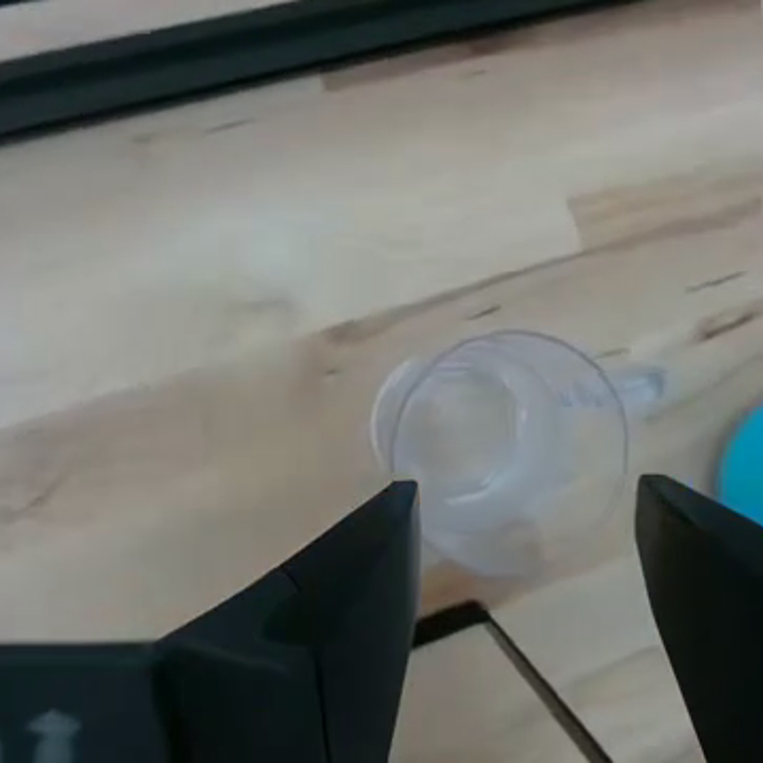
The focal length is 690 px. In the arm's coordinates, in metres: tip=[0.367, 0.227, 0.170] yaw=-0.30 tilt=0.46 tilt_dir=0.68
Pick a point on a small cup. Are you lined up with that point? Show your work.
Small cup: pixel (499, 433)
Spot straight below the gripper: (377, 448)
Offset right in the image ≈ 0.050 m
Offset up in the image ≈ 0.006 m
Image right, in the arm's axes = (cos(yaw), sin(yaw)) = (cos(-0.30), sin(-0.30)) = (0.955, -0.296)
Image up, in the arm's axes = (-sin(yaw), cos(yaw)) = (0.296, 0.955)
Move = offset right × image right + offset up × image up = 0.050 × (0.955, -0.296) + 0.006 × (0.296, 0.955) = (0.050, -0.009) m
New position = tip + move = (0.367, 0.227) + (0.050, -0.009) = (0.417, 0.218) m
Length of the move = √(0.050² + (-0.009)²) = 0.051 m
Lined up (within 0.02 m)? 0.051 ≥ 0.02, so no
